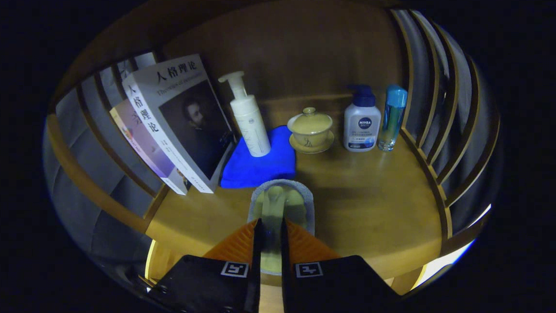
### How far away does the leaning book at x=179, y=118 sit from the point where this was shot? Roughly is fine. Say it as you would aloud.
Eight inches.

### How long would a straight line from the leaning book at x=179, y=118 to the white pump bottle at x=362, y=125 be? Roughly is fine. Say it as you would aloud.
Twelve inches.

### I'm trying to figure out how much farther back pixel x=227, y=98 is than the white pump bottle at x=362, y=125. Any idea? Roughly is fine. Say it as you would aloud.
Four inches.

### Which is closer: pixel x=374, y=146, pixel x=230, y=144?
Pixel x=374, y=146.

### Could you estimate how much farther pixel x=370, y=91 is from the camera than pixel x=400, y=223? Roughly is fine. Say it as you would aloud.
Two inches.

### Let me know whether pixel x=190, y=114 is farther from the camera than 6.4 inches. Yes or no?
Yes.

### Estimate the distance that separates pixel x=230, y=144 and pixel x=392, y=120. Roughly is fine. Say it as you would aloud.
Thirteen inches.

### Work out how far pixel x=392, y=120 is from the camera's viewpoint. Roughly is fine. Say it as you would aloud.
Eight inches.

